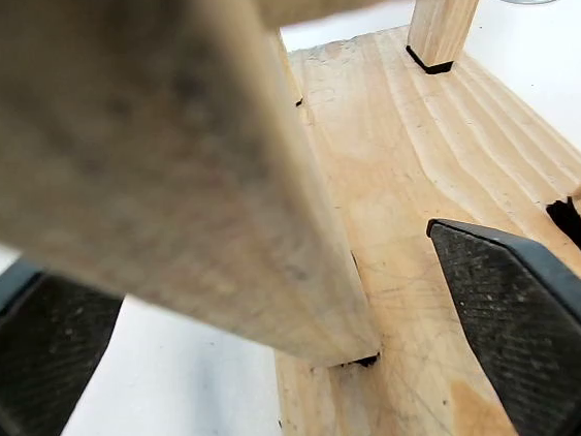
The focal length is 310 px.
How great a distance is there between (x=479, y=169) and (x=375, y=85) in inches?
3.58

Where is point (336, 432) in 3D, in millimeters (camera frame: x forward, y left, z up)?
(92, -14, -63)

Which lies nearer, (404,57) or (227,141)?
(227,141)

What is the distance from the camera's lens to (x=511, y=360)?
0.213ft

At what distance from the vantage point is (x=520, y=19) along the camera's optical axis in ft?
0.835

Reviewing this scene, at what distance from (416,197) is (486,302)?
0.073m

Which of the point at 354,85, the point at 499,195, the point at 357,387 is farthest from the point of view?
the point at 354,85

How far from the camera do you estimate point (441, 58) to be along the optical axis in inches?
7.90

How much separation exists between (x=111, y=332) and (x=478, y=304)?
3.47 inches

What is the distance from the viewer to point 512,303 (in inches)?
2.56

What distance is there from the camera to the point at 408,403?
0.306 ft

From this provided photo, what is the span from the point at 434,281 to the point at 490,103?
118mm

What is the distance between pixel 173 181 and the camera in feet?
0.123

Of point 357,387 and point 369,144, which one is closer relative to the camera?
point 357,387

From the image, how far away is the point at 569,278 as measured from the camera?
5.8 cm

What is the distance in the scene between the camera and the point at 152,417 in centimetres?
11.1

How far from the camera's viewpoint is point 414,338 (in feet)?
0.334

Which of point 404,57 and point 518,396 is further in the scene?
point 404,57

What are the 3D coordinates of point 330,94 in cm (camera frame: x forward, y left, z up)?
(20.3, -2.6, 7.9)

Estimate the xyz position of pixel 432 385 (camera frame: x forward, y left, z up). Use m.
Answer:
(0.094, -0.042, -0.050)

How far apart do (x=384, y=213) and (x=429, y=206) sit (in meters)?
0.019

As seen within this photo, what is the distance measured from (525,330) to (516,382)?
1.1cm

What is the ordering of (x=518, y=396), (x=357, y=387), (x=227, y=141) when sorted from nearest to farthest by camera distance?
(x=227, y=141)
(x=518, y=396)
(x=357, y=387)
